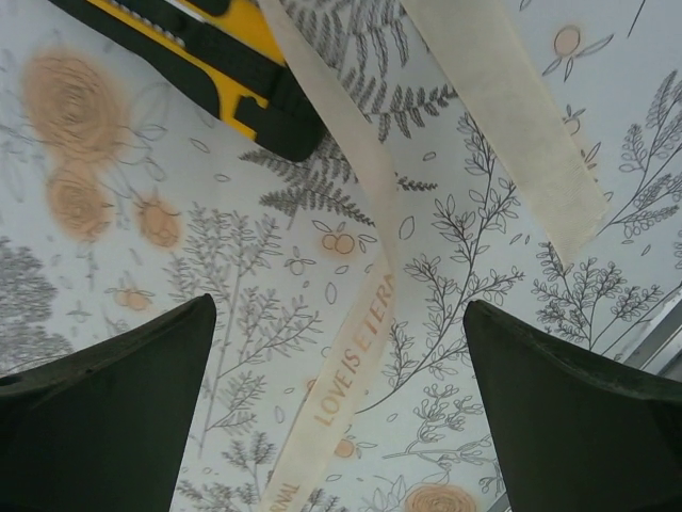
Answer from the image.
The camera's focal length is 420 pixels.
Q1. Say the depth of the surface at x=144, y=491. Answer in a sentence.
A1. Seen from the camera, the surface at x=144, y=491 lies at a depth of 3.9 inches.

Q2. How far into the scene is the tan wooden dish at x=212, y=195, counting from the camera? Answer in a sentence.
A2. This photo doesn't show any tan wooden dish.

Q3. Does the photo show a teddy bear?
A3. no

Q4. Between the surface at x=264, y=369 and the surface at x=484, y=367, what's the distance? Answer in a sentence.
A4. The actual distance between the surface at x=264, y=369 and the surface at x=484, y=367 is close to 4.6 inches.

